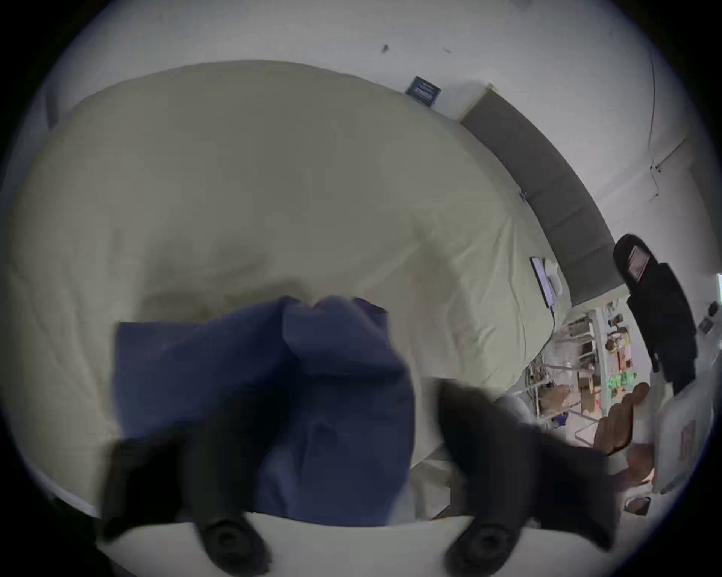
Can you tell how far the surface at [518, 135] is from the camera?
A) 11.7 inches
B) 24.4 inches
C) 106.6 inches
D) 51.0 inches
B
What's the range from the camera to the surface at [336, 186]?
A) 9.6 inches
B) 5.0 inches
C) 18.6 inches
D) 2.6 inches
A
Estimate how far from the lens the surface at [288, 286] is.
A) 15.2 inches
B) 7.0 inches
B
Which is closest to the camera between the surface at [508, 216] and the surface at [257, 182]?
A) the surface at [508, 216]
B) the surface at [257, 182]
B
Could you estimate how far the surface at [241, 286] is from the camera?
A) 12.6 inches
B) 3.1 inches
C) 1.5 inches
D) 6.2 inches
D
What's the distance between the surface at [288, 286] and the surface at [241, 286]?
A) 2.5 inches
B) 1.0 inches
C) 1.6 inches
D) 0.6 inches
C
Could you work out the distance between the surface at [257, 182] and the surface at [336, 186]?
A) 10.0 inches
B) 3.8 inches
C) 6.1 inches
B
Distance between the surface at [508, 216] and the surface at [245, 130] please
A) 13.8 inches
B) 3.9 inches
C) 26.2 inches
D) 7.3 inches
C
